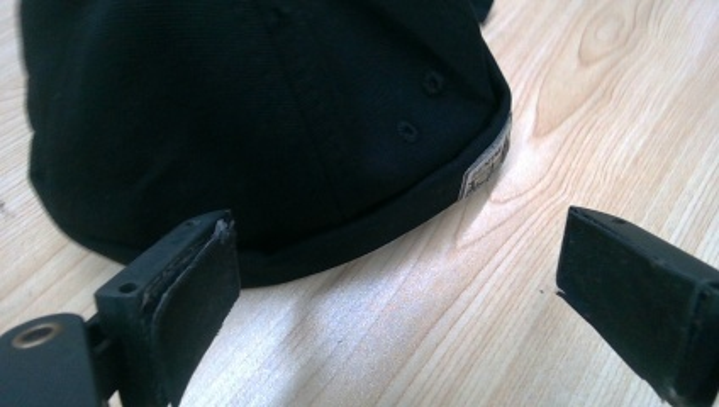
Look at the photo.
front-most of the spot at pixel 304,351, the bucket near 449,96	no bucket in this image
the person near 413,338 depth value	not found
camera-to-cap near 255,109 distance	10.8 cm
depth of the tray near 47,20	no tray in this image
